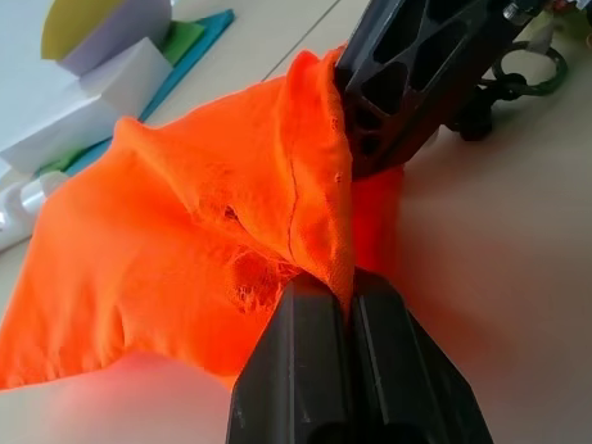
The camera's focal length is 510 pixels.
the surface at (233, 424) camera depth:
2.4 in
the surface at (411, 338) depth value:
2.8 in
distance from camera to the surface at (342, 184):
4.0 in
